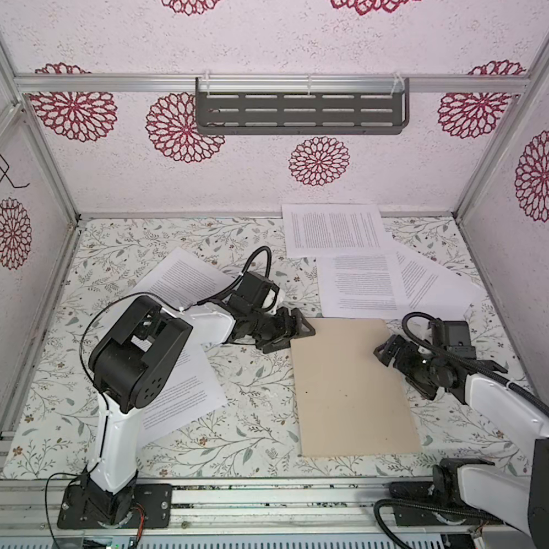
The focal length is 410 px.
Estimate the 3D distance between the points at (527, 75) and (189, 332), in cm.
96.9
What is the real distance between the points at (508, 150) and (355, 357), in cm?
68.6
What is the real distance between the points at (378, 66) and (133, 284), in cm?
80.0
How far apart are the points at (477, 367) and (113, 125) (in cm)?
95.9
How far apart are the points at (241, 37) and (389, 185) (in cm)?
60.7
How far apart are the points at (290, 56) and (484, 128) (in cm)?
55.5
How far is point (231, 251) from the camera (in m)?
1.151
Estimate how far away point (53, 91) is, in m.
0.975
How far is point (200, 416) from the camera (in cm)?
86.0
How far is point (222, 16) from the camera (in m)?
0.855
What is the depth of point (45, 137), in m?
1.061
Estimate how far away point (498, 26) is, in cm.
87.3
